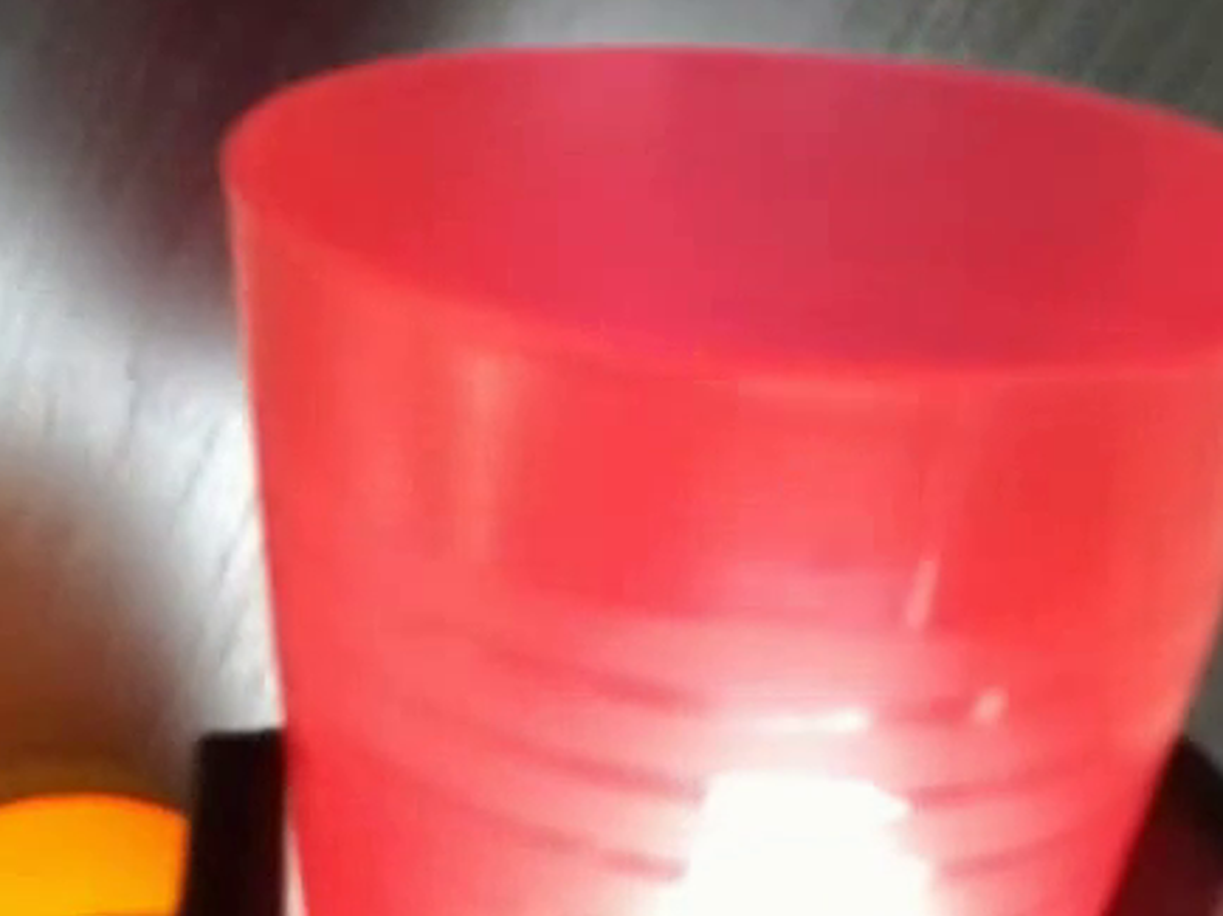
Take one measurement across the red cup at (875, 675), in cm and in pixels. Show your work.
Real span ≈ 6.2 cm
Edge pixels: (283, 675), (1196, 675)
Apparent span = 1196 − 283 = 913 px
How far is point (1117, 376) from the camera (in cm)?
11.8
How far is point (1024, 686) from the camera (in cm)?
12.8
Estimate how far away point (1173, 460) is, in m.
0.123
